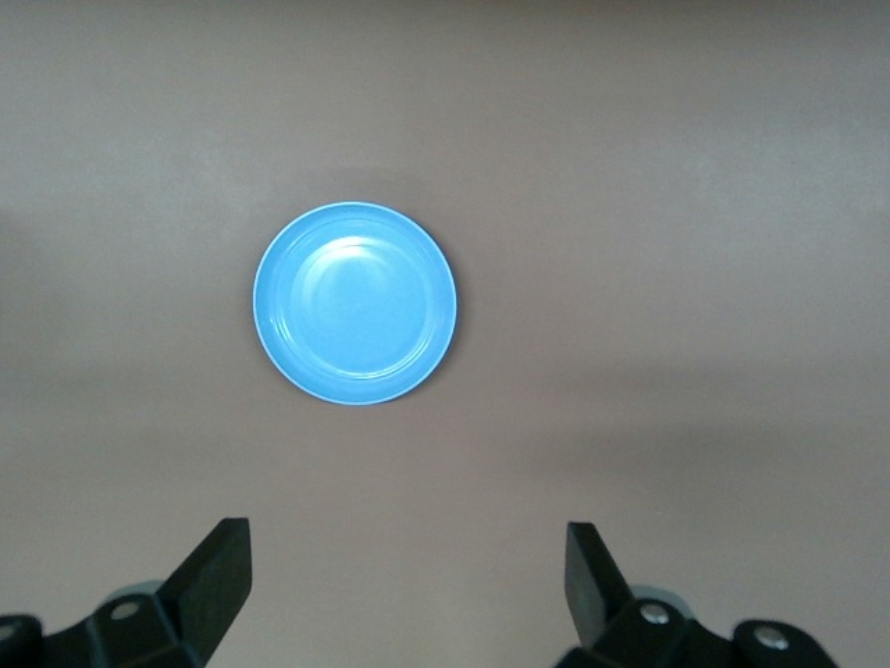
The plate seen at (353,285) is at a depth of 53.7 cm.
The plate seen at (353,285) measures 20.0 cm across.
